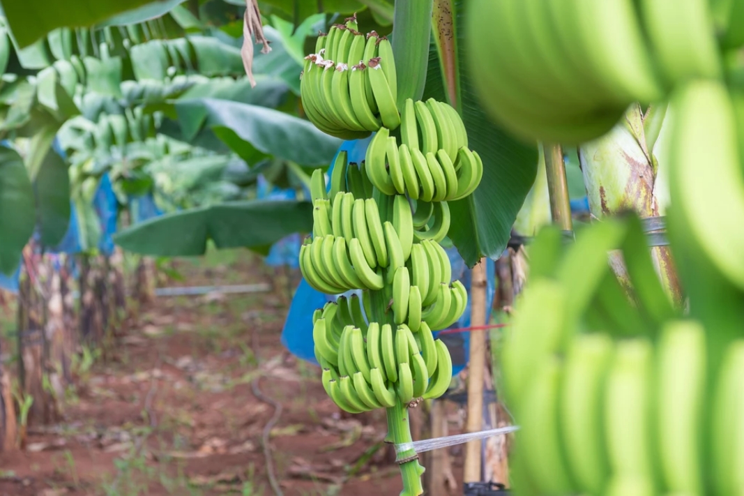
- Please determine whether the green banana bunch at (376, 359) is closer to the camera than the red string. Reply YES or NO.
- YES
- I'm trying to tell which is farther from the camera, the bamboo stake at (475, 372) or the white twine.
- Ranking the bamboo stake at (475, 372) and the white twine by depth, the farther comes out as the bamboo stake.
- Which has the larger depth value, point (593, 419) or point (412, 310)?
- Checking point (593, 419) against point (412, 310), the farther from the camera turns out to be point (412, 310).
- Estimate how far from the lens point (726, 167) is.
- The distance from the camera to point (726, 167) is 1.63 m.
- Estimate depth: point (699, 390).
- Measured from the camera, point (699, 390) is 1.64 m away.
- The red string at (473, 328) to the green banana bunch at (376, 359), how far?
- From the red string at (473, 328) to the green banana bunch at (376, 359) it is 1.04 m.
